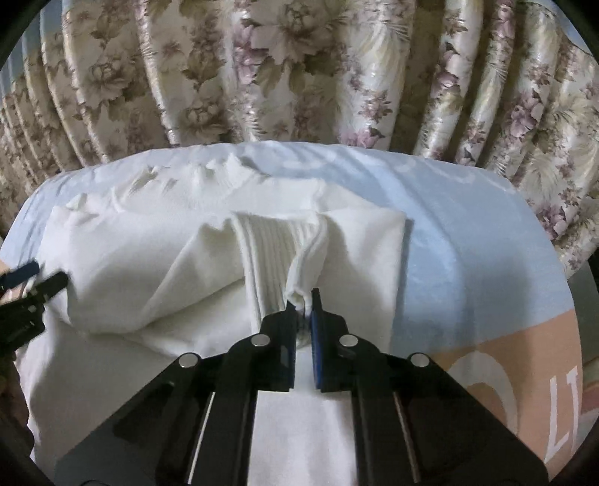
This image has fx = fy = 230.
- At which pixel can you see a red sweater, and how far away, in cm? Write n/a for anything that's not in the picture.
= n/a
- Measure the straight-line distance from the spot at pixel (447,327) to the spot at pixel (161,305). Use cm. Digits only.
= 20.0
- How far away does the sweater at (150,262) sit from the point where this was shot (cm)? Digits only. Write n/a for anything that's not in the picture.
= 14.9
